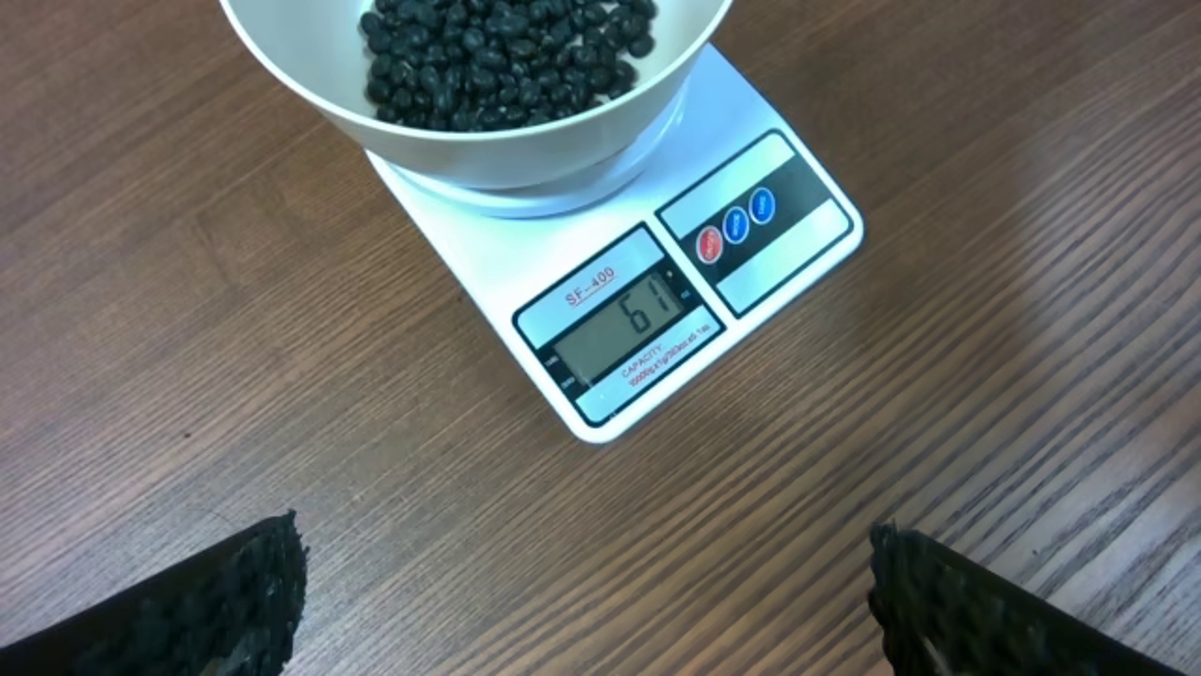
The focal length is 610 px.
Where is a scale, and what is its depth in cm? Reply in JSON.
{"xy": [627, 263], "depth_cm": 24.5}
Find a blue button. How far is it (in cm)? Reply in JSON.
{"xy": [764, 198], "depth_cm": 25.4}
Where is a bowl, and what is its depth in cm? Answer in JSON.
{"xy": [303, 36], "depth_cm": 21.4}
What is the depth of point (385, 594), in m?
0.234
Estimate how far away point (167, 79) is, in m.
0.287
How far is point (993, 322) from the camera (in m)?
0.266
